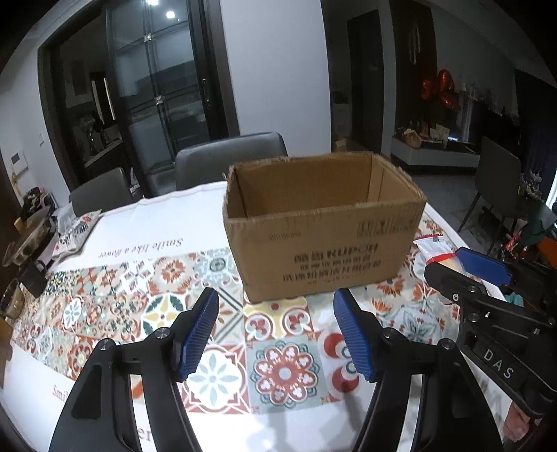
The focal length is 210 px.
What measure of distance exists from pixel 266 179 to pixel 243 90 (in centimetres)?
107.2

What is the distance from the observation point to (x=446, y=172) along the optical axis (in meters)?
2.061

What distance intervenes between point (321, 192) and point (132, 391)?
43.6 centimetres

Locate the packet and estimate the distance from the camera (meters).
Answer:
(434,252), 0.136 meters

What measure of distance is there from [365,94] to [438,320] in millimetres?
3197

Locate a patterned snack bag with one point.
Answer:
(76,231)

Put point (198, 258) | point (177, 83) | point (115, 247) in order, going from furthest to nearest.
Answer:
point (177, 83) > point (115, 247) > point (198, 258)

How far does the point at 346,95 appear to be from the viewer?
2812mm

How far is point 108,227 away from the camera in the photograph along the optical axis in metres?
0.526

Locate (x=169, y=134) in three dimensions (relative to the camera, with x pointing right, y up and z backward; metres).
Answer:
(-0.743, 0.715, -1.236)

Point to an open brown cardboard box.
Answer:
(323, 226)

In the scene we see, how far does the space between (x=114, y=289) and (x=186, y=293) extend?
183 mm

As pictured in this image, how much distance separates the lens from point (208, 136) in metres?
1.301

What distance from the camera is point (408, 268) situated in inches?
12.31

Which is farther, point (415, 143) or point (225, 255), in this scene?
point (415, 143)

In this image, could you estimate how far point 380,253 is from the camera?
0.249 metres

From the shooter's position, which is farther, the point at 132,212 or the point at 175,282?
the point at 132,212

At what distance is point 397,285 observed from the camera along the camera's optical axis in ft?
0.955

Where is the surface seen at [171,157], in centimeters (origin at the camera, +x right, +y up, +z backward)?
(-76.6, 57.9, -135.4)

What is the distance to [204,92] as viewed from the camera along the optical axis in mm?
1075
